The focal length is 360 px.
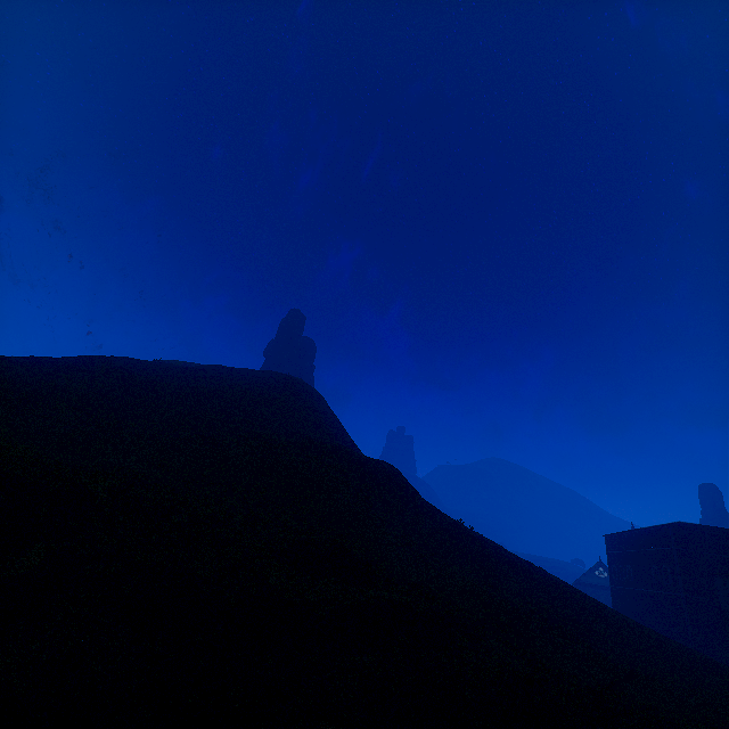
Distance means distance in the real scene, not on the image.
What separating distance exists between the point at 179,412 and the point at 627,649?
1295 inches

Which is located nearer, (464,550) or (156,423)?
(156,423)

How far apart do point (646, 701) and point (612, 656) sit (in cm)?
714

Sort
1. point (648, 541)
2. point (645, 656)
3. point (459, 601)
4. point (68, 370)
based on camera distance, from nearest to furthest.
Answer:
point (459, 601) → point (645, 656) → point (68, 370) → point (648, 541)

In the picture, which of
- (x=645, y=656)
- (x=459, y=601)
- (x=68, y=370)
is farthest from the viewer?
(x=68, y=370)

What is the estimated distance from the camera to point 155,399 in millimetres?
29172

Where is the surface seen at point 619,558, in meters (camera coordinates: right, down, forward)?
(32.46, 24.76, 46.47)

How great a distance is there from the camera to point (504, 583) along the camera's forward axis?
81.7ft

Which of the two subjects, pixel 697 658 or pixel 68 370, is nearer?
pixel 697 658

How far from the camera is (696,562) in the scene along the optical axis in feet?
116

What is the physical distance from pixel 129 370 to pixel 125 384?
4.22 metres

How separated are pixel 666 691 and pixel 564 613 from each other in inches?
273

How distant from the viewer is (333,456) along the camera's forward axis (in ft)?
87.8

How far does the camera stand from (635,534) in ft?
142

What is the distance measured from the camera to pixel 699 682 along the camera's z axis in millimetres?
18828

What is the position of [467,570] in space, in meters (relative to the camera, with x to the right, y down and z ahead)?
(7.02, 14.00, 24.83)

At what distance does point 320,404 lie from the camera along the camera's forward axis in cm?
4503

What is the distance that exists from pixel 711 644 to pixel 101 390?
55529 mm

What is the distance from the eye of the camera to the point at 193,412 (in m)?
28.3

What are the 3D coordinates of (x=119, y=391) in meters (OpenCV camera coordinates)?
(-18.99, 2.07, 28.20)

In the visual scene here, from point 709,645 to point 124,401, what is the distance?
53196 mm

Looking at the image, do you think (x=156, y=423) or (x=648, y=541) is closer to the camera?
(x=156, y=423)

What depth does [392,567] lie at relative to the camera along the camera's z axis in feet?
61.4
